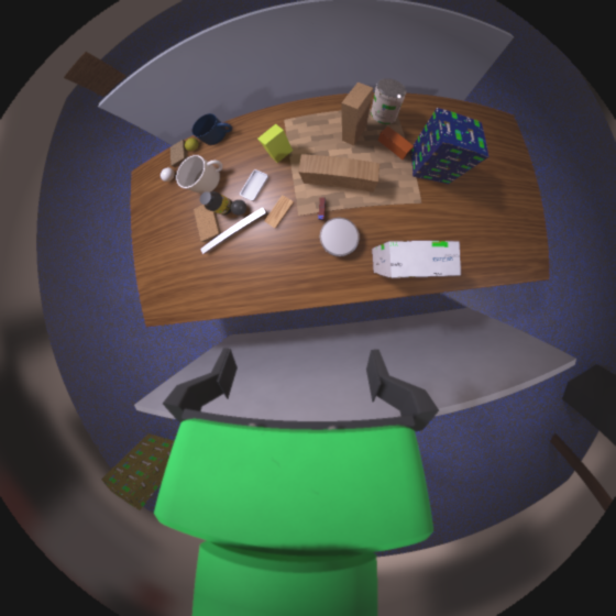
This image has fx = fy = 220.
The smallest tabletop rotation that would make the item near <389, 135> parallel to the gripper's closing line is 43°.
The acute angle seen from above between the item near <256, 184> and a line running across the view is 59°.
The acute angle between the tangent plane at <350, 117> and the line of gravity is 0°.
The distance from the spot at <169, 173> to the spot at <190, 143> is 10 cm.
